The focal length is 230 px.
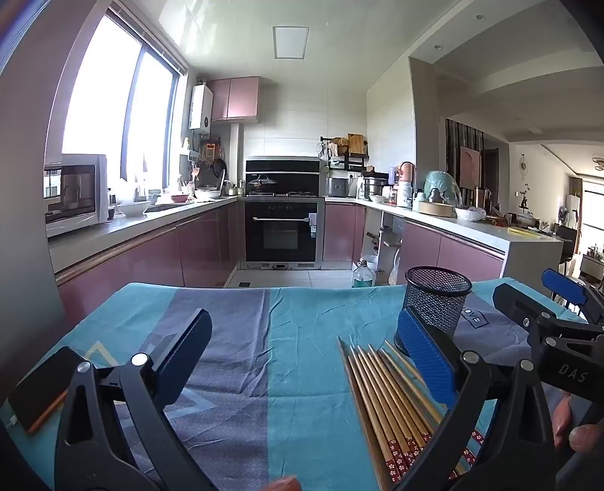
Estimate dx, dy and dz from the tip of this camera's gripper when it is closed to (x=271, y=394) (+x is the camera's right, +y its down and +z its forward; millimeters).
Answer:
(-32, 113, 61)

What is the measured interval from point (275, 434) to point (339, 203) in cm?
235.3

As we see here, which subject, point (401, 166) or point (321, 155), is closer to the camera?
point (401, 166)

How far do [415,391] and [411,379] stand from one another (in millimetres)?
20

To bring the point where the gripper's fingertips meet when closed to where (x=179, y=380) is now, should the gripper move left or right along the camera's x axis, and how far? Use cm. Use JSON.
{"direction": "left", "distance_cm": 4.5}

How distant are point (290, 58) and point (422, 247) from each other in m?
2.20

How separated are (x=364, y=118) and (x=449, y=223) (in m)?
2.42

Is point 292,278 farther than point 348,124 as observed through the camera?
No

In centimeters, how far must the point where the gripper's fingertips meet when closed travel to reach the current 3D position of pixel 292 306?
24.0

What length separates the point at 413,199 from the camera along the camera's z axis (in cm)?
170.5

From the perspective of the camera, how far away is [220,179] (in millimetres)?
2535

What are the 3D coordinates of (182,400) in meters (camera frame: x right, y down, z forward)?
(-0.117, 0.151, 0.163)

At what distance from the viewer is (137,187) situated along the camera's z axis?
119.4 centimetres

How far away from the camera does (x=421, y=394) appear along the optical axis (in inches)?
6.97

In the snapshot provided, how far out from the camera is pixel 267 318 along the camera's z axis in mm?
327

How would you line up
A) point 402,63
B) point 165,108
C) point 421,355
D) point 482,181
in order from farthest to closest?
1. point 482,181
2. point 165,108
3. point 402,63
4. point 421,355

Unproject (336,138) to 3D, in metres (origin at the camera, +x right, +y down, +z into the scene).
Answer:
(0.404, -1.320, 2.705)

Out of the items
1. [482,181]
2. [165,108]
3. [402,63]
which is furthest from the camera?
[482,181]

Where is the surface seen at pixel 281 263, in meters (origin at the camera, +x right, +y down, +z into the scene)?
(-0.254, 0.218, 2.515)

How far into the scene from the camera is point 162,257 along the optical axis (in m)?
0.82

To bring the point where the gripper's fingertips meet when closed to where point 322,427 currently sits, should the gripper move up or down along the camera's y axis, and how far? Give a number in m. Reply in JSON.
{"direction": "down", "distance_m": 0.124}

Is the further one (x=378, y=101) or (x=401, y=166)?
(x=378, y=101)

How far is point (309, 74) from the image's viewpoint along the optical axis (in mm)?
2198

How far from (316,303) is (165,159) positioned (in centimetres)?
228.4

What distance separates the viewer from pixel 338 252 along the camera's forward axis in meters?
2.54

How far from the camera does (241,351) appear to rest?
253mm

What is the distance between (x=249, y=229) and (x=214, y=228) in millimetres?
761
